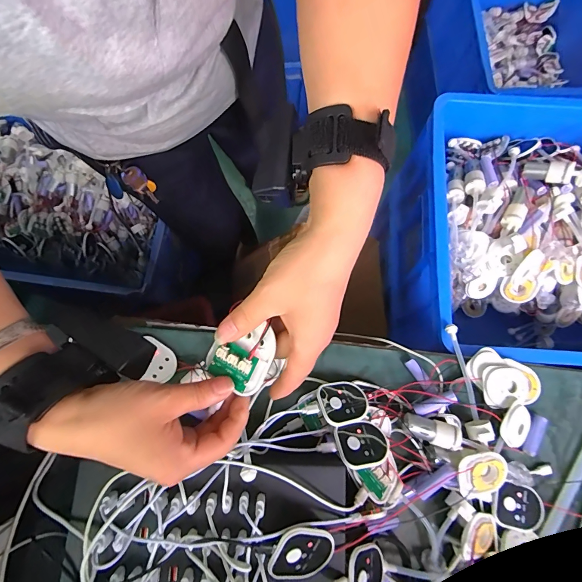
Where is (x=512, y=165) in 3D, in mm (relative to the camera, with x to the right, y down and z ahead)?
(348, -196, 529)

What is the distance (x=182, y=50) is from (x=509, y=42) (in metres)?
1.351

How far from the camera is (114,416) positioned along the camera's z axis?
202 millimetres

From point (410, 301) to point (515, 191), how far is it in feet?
0.788

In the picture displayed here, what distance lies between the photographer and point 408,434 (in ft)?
1.298

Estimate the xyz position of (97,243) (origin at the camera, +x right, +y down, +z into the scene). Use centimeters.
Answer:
(-45.7, -11.2, 79.8)

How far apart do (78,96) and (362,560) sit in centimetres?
43.7

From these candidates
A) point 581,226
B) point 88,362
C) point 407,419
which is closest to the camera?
point 88,362

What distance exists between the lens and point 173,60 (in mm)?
207

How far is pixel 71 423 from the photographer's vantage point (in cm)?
19.9

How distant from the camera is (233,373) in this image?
9.82 inches

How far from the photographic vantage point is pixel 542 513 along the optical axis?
389 millimetres

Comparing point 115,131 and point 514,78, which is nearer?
point 115,131

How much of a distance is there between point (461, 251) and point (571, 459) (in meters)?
0.292

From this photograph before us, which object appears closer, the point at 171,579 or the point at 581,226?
the point at 171,579

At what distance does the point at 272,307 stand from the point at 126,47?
6.54 inches

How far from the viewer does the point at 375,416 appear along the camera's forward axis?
0.397 metres

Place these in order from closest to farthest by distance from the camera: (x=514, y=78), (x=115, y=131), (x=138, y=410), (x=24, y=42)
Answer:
(x=24, y=42) < (x=138, y=410) < (x=115, y=131) < (x=514, y=78)

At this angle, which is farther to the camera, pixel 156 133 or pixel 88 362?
pixel 156 133

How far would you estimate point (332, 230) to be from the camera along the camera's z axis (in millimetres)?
208

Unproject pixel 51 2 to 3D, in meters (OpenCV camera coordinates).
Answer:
(-0.107, -0.129, 0.151)

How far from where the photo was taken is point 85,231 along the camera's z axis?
0.785 meters

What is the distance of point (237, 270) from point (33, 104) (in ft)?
2.404
